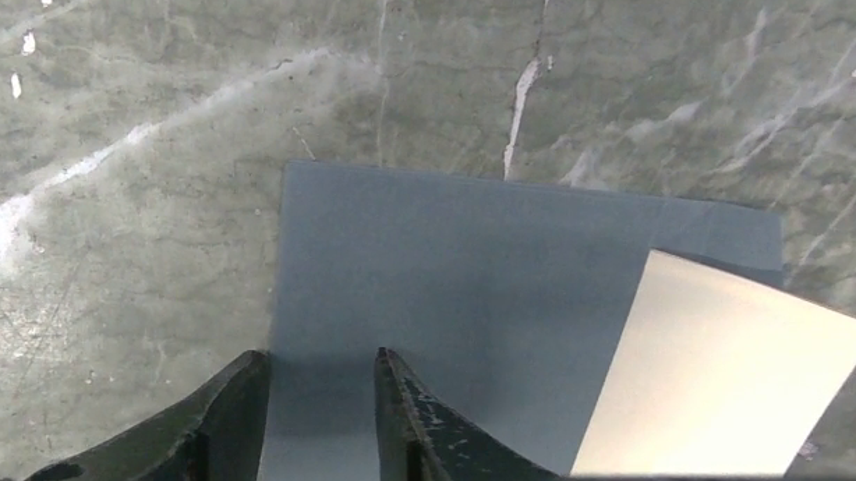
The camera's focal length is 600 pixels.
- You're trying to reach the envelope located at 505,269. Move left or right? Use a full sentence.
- Relative to my fingers, the envelope located at 505,269 is on my right.
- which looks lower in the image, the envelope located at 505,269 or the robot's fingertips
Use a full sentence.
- In the image, the robot's fingertips appear lower than the envelope located at 505,269.
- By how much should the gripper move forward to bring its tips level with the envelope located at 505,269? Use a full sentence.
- Looking down the gripper's axis, the fingertips are behind the envelope located at 505,269 by 0.018 metres.
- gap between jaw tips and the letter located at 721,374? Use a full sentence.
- From the end effector fingertips to the letter located at 721,374 it is 0.112 metres.
